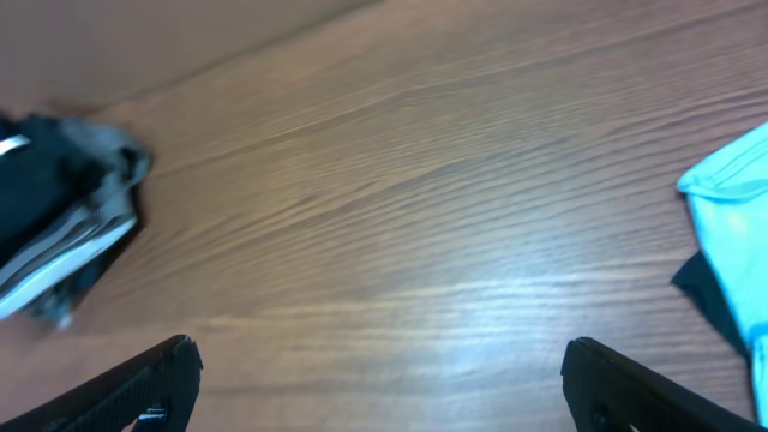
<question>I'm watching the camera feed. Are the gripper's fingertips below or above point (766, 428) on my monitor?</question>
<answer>The gripper's fingertips appear above point (766, 428) in the image.</answer>
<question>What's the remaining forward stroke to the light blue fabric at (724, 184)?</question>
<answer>About 0.207 m along the axis.</answer>
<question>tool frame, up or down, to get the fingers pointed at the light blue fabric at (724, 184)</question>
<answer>Go down.</answer>
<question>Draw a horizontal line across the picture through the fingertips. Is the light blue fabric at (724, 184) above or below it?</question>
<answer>The light blue fabric at (724, 184) appears above the fingertips in the picture.</answer>
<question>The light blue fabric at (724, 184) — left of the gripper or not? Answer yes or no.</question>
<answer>no</answer>
